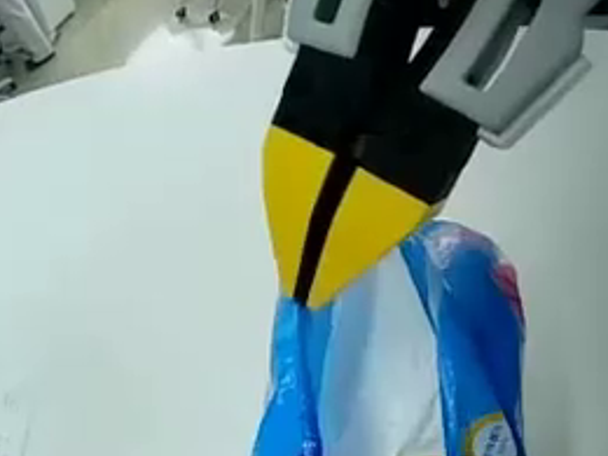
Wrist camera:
Which of the point at 85,438 and the point at 197,197 is at the greater distance from the camera?
a: the point at 85,438 b: the point at 197,197
b
From this vantage point, how far off is the point at 134,382?
a: 0.34 m b: 0.24 m
a
Has the point at 489,314 got more than 0.2 m of space between it and the camera?
a: Yes b: No
b
Okay, how far behind the point at 426,169 does the point at 354,370 sit?
a: 0.02 m b: 0.04 m c: 0.07 m d: 0.01 m
a
